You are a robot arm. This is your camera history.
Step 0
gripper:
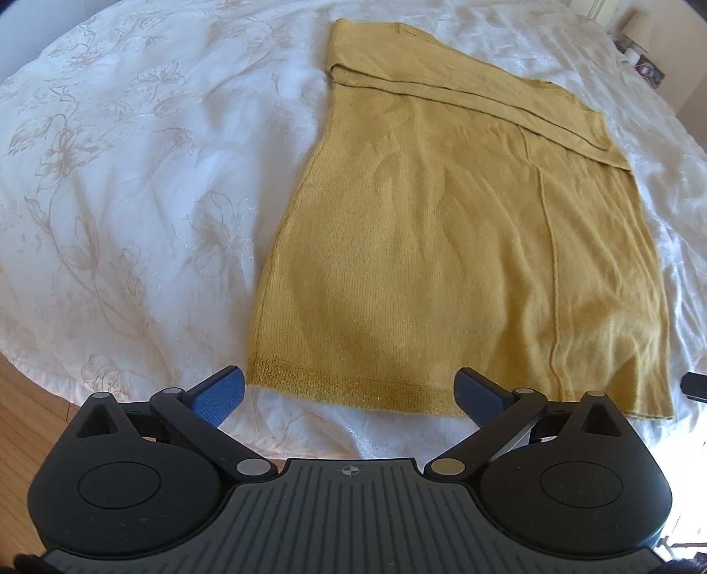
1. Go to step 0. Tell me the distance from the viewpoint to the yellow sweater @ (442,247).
20.7 cm
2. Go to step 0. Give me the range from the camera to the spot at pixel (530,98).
31.5 cm
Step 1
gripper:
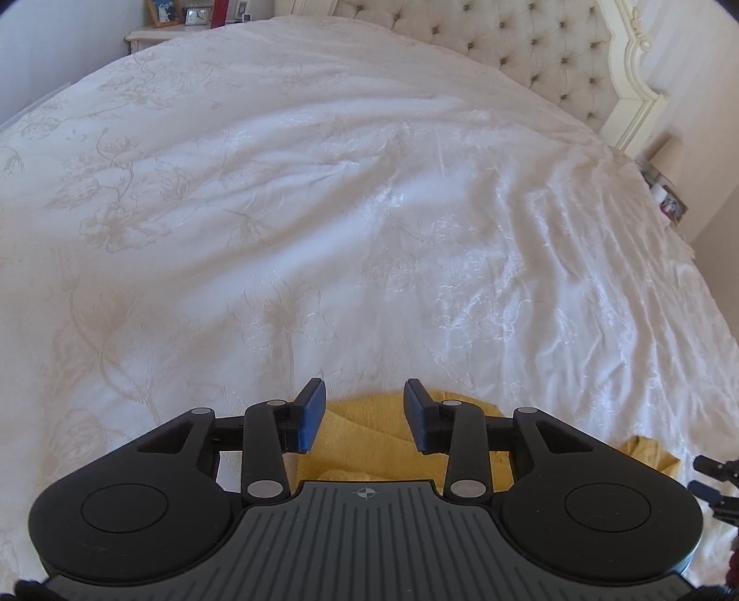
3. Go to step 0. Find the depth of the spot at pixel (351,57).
29.1 cm
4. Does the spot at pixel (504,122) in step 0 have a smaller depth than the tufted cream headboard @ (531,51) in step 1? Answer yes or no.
yes
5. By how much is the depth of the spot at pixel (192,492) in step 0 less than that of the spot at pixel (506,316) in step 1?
24.8 cm
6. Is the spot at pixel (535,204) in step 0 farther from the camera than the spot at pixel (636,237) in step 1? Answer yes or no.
no
